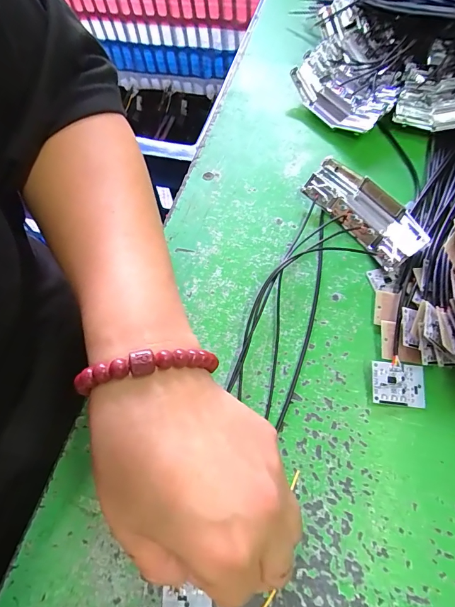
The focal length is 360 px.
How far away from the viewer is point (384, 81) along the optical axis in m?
0.314

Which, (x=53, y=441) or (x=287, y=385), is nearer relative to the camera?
(x=287, y=385)

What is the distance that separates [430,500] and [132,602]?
0.539ft

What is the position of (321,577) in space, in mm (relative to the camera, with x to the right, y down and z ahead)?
(48, 138, 181)

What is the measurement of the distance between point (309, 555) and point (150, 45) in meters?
1.083

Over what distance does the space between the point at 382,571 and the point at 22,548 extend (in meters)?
0.190

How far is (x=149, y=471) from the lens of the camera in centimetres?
13.6

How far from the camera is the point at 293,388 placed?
0.225m

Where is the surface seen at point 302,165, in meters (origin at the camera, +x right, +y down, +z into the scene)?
(0.065, -0.120, 0.313)

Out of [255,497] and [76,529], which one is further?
[76,529]

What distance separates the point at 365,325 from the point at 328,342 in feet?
0.093

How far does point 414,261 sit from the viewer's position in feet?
0.790

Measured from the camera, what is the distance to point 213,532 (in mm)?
130

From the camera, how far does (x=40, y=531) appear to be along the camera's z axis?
19.9cm

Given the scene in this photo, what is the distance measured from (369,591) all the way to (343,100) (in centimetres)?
36.0

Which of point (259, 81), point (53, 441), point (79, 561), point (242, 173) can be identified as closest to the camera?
point (79, 561)

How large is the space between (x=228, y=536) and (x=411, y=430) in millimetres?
134

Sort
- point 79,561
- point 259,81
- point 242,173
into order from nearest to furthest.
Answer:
point 79,561, point 242,173, point 259,81

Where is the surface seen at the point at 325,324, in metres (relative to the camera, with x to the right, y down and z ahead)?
(0.066, 0.014, 0.243)

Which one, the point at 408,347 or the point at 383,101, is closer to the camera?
the point at 408,347

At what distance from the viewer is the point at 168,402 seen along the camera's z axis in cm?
14.7

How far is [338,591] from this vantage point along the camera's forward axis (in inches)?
7.03

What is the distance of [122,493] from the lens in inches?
5.54
